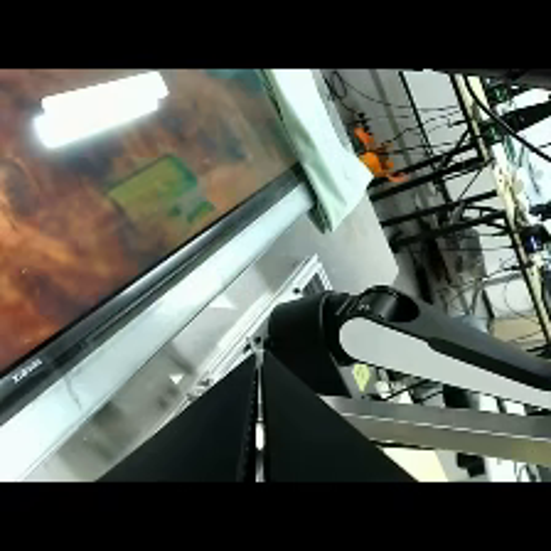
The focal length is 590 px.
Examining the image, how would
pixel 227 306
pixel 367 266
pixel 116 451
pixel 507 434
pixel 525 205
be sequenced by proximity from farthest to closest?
pixel 525 205 → pixel 367 266 → pixel 227 306 → pixel 116 451 → pixel 507 434

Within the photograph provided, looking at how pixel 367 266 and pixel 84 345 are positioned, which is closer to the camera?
pixel 84 345

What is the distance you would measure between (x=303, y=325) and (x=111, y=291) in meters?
0.225

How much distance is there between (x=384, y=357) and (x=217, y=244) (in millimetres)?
231

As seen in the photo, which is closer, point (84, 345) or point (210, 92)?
point (84, 345)

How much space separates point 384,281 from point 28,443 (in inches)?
32.05

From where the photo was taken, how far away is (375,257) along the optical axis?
43.75 inches

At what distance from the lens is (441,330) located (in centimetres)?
59.0

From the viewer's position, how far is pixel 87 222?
1.752ft

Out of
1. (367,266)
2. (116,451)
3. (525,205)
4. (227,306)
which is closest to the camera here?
(116,451)

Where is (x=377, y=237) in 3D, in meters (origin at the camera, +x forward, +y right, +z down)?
(1.147, 0.234, -0.092)

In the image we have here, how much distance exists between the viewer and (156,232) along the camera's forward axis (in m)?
0.609

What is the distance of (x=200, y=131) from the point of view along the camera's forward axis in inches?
28.28

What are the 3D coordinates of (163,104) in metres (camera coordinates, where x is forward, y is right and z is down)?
(0.667, -0.105, -0.204)

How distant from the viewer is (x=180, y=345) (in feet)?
1.943

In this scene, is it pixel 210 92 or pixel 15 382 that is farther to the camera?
pixel 210 92

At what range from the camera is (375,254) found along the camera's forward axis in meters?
1.114

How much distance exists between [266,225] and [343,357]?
22.8cm

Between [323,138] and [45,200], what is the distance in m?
0.534

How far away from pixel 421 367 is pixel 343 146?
0.563 metres

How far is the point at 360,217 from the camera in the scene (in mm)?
1094

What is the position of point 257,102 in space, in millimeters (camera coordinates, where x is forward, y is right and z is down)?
(855, 0, -265)

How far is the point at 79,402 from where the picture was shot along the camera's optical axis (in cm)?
46.8
